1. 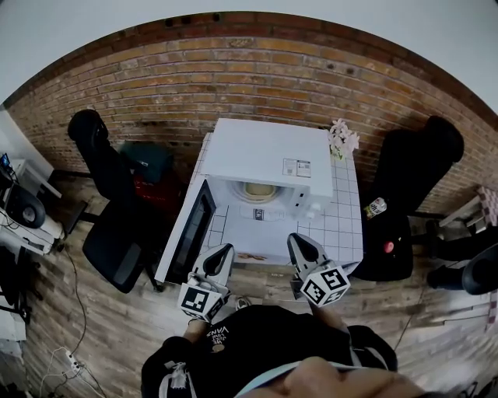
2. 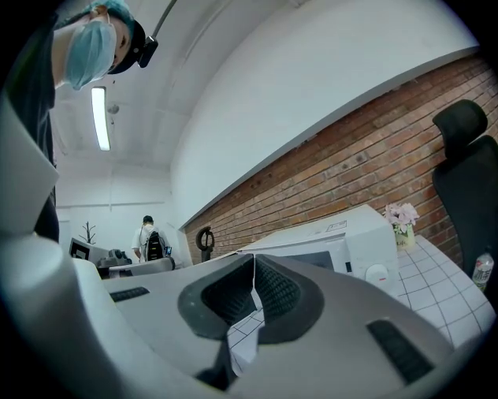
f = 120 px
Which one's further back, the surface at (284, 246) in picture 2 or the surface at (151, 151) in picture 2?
The surface at (151, 151) in picture 2.
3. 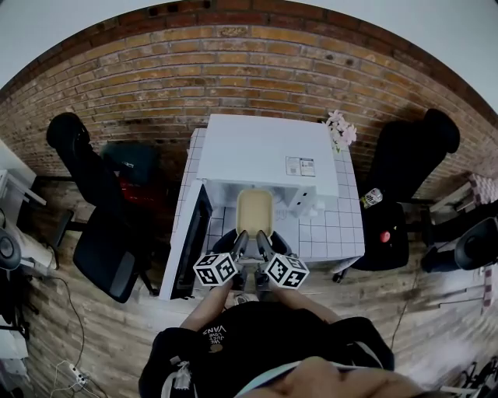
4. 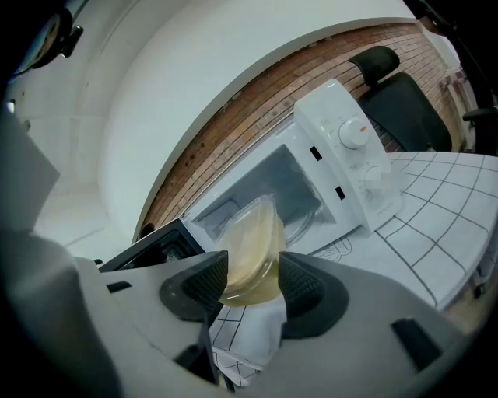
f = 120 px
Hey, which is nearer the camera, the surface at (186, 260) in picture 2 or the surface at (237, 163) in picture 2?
The surface at (237, 163) in picture 2.
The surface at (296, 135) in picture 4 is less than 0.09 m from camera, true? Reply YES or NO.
NO.
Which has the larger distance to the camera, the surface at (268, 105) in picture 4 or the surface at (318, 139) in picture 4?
The surface at (268, 105) in picture 4.
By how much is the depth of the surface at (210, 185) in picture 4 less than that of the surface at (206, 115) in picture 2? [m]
1.0 m.
